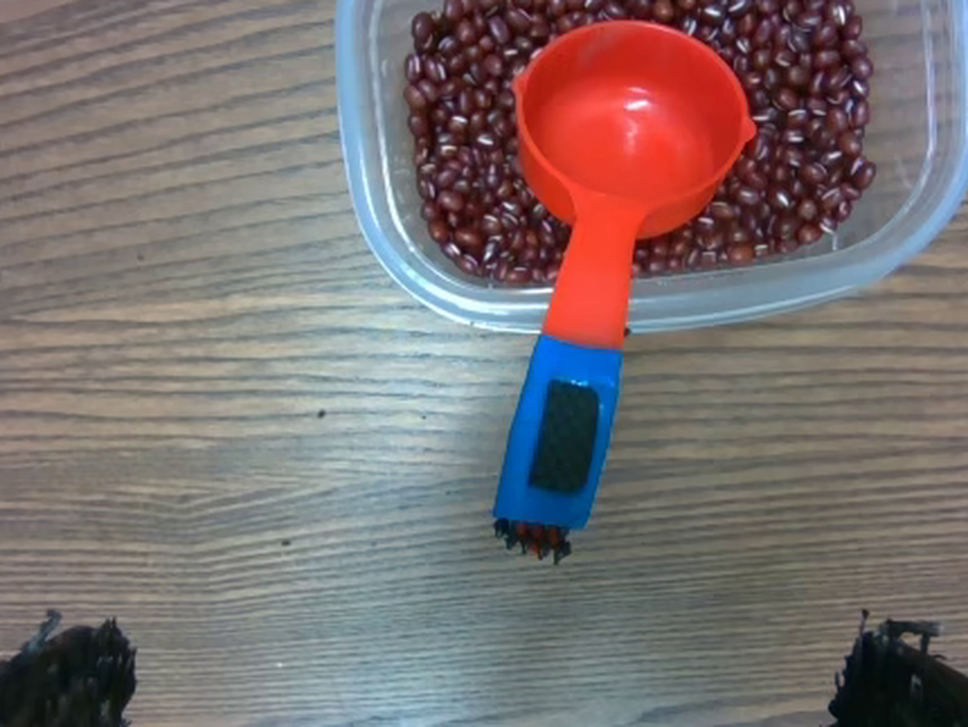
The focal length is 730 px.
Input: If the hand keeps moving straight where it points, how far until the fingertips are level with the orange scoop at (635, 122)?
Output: ~17.0 cm
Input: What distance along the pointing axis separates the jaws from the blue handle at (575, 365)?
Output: ~9.3 cm
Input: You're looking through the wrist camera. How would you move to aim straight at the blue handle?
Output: 2.0 cm right and 0.5 cm up
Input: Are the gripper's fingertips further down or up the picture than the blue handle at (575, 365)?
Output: down
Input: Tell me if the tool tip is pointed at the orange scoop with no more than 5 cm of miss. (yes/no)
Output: no
